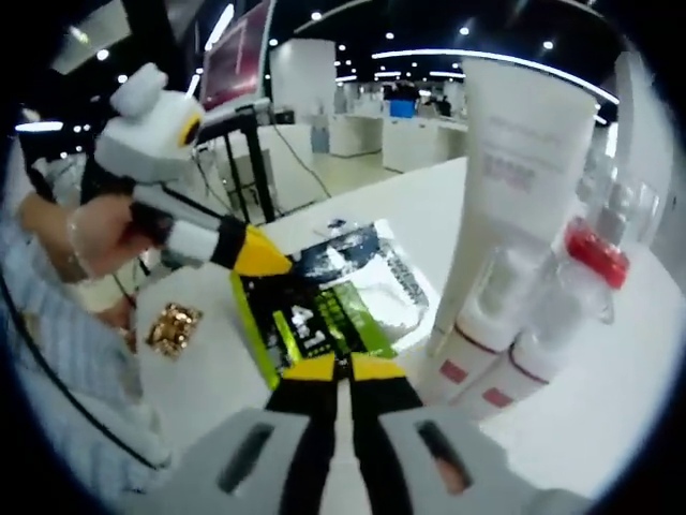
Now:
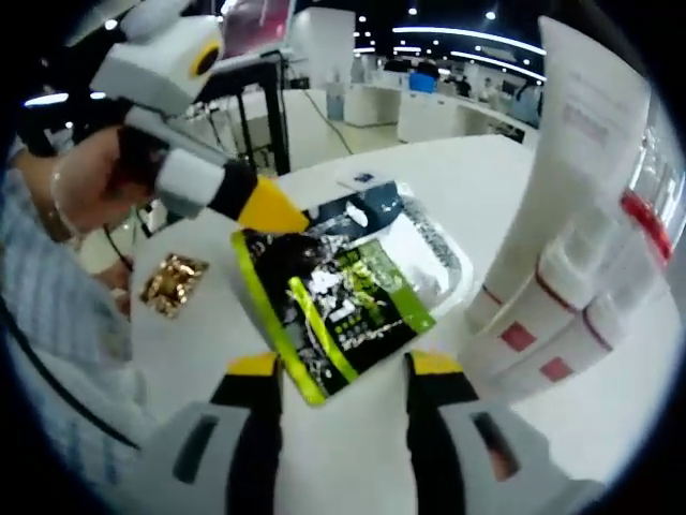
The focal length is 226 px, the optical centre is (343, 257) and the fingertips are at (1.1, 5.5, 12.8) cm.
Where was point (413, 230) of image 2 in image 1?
[386, 270]
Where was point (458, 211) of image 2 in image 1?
[427, 248]
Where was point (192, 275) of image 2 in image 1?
[189, 322]
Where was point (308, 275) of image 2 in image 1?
[289, 309]
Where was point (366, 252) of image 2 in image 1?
[339, 291]
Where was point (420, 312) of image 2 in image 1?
[383, 345]
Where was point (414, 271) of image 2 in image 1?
[381, 309]
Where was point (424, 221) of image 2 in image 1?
[398, 262]
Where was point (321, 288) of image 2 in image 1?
[298, 320]
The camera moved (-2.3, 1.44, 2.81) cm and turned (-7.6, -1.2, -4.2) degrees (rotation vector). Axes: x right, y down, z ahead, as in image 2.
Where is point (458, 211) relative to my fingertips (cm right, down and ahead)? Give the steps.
Match in image 1: (427, 248)
Lens distortion: too large to triangulate
Depth ≈ 23.1 cm
Right of the camera ≈ 13.0 cm
Down from the camera ≈ -5.1 cm
From the fingertips = (right, down, depth) - fingertips = (13.0, -5.1, 23.1) - (1.1, 5.5, 12.8) = (11.9, -10.6, 10.3) cm
Between the fingers? no
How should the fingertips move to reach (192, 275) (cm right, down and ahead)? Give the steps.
Match in image 1: (189, 322)
Lens distortion: too large to triangulate
Depth ≈ 16.7 cm
Right of the camera ≈ -13.4 cm
Down from the camera ≈ 1.6 cm
From the fingertips = (right, down, depth) - fingertips = (-13.4, 1.6, 16.7) - (1.1, 5.5, 12.8) = (-14.5, -3.9, 3.9) cm
Between the fingers? no
